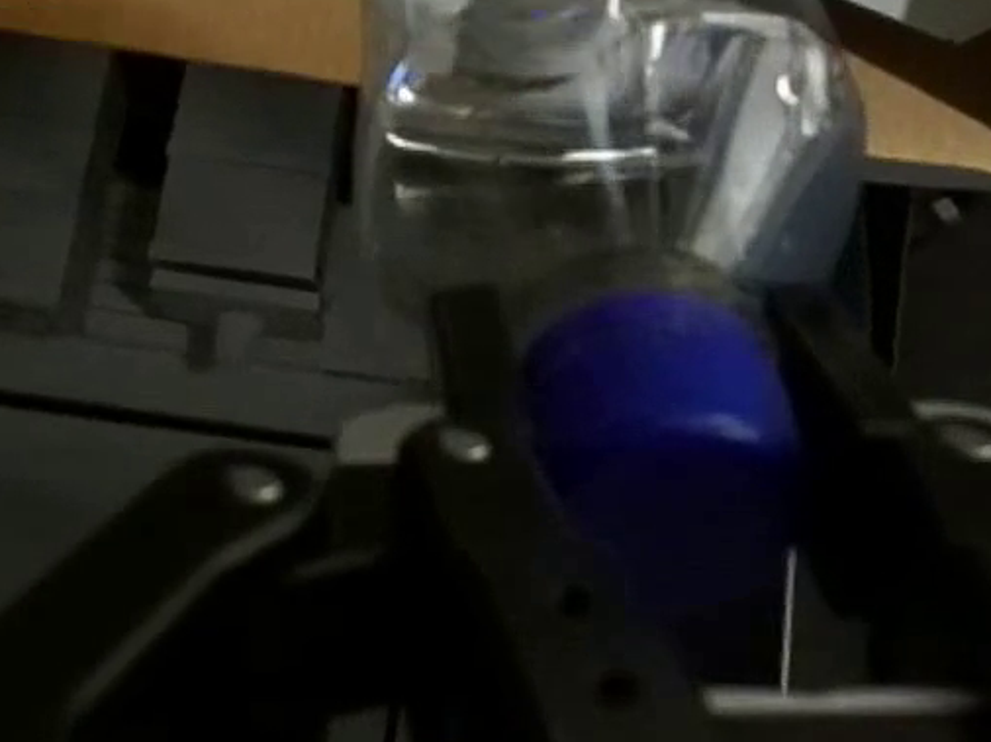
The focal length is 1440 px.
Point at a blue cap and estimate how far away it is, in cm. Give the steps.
Location: (664, 437)
Edges: (621, 293), (716, 604)
Size in the image = sqrt((716 - 621)^2 + (604 - 293)^2) = 325 px
Physical size: about 3.4 cm
Distance from the camera = focal length * physical size / size in the image = 1440 * 3.4 / 325 = 15.1 cm
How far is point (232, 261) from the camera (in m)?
2.984
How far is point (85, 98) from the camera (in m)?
3.021
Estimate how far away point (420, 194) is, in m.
0.179
